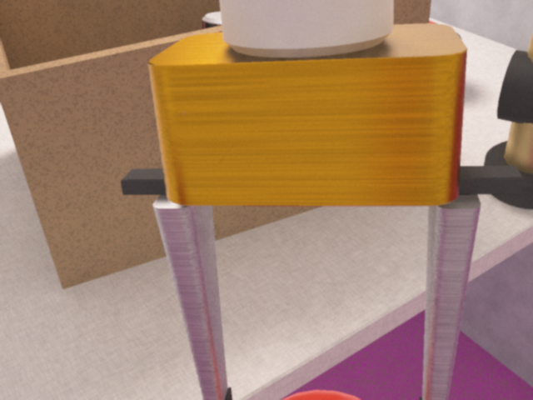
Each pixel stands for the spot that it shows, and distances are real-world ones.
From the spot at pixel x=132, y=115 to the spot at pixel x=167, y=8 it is 31.2 cm.
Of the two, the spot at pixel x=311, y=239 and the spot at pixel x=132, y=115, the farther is the spot at pixel x=311, y=239.
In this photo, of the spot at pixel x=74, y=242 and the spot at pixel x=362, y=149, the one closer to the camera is the spot at pixel x=362, y=149.
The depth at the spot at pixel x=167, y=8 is 80.2 cm.
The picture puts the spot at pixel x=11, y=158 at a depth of 80.7 cm.
